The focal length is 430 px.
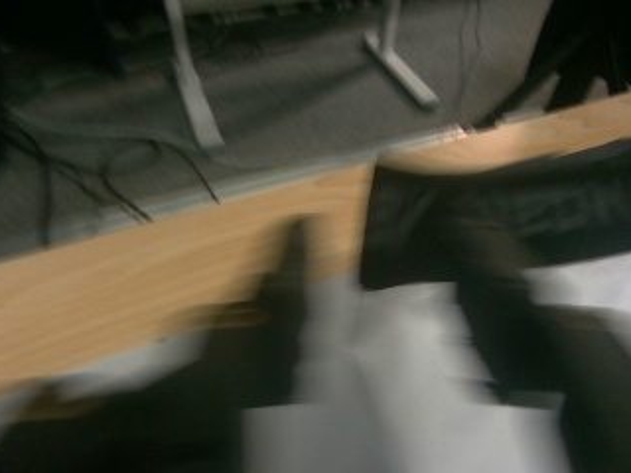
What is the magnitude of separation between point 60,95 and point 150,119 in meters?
0.354

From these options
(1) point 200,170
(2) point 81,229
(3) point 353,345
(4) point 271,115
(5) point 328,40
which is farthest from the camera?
(5) point 328,40

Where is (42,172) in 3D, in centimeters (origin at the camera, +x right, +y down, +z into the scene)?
(-75.7, -17.8, 123.6)

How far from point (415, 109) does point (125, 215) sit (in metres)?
0.972

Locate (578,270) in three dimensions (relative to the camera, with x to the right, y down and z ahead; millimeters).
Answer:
(138, 18, 215)

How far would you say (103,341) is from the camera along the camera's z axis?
21.7 centimetres

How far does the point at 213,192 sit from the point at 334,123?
1.534 ft

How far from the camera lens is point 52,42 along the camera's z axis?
1.400m

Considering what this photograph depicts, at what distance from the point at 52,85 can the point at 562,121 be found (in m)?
1.662

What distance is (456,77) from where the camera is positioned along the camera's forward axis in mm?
1592

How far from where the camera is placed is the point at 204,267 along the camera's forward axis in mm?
248

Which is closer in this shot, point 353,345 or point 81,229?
point 353,345

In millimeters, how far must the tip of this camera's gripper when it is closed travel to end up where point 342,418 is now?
88

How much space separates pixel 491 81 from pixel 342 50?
0.599 m

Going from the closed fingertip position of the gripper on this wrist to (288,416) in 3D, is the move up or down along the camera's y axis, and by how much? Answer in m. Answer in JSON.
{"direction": "down", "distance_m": 0.065}

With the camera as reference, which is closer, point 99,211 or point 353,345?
point 353,345

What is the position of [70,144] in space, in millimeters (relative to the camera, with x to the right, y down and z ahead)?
(-724, -272, 1312)

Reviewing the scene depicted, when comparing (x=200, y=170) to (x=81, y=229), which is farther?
(x=200, y=170)

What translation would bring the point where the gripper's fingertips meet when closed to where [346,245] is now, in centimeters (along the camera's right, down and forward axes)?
(0.2, -0.2, 14.5)

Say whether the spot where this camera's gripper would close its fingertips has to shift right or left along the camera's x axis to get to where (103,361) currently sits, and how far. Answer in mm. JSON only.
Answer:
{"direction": "left", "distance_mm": 108}

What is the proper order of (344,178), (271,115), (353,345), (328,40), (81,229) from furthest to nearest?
(328,40)
(271,115)
(81,229)
(344,178)
(353,345)

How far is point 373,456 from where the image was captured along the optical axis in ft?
0.531

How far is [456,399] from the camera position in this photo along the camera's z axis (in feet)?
0.575

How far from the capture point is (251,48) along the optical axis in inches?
67.41

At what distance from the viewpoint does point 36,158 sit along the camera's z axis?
1271mm

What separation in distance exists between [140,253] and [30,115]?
145.0 cm

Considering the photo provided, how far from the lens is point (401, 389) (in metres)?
0.179
